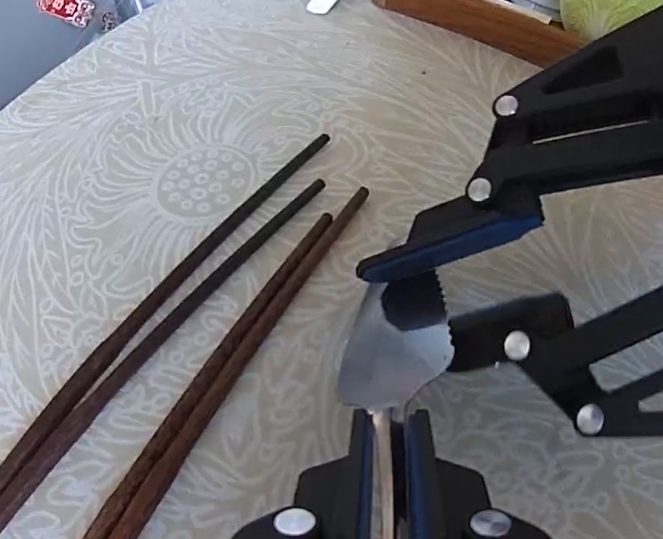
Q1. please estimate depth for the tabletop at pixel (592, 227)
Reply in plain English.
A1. 0.193 meters or so.

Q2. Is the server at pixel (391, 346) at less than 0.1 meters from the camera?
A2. no

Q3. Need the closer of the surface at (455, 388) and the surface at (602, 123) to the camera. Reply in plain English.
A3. Going with the surface at (602, 123).

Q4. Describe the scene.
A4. Black gripper jaws hold a shiny metal utensil with a serrated edge over a table with a pale floral pattern. Four dark wooden sticks that look like chopsticks lie to the left. Part of a wooden edge and something pale green show at the top right.

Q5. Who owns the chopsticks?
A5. I can't tell from the photo who owns them.

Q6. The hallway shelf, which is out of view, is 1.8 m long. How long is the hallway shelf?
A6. 1.8 m

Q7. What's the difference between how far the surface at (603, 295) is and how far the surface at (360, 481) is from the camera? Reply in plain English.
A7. The surface at (603, 295) is 0.084 meters farther back.

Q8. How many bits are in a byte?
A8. Eight bits

